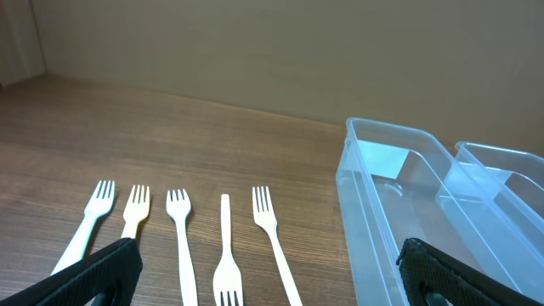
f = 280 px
Forward distance along the gripper's axis, fingertips to the white plastic fork at <100, 202>? Roughly is fine.
188 millimetres more.
Is the white plastic fork at <100, 202> left or right of the gripper, and by how much? Roughly is fine.
Roughly 199 millimetres to the left.
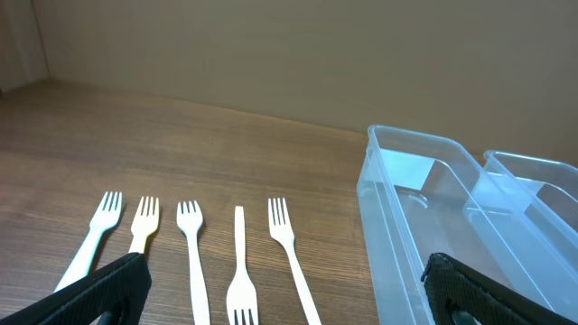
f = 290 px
Forward distance along the gripper's axis, fingertips to the white plastic fork at <107, 215>? Roughly is fine.
188 millimetres more.
Is the white plastic fork at <107, 215> left or right of the gripper, and by how much? Roughly is fine.
Roughly 199 millimetres to the left.
